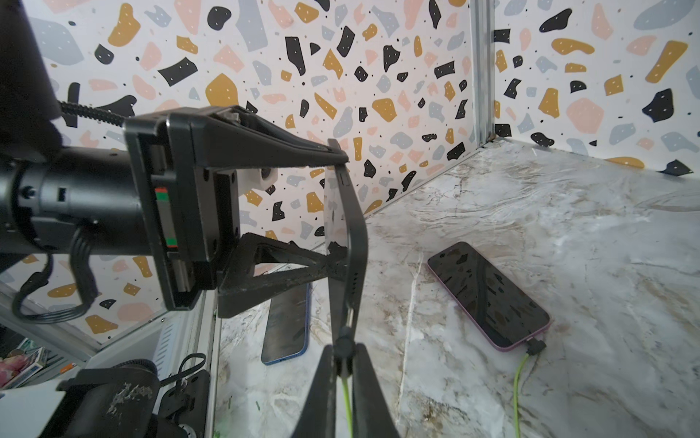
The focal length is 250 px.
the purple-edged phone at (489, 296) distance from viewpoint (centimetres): 30.9
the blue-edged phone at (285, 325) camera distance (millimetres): 384
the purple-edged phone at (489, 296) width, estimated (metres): 0.071
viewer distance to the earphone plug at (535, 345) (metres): 0.257
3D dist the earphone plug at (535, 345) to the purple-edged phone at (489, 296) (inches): 2.5
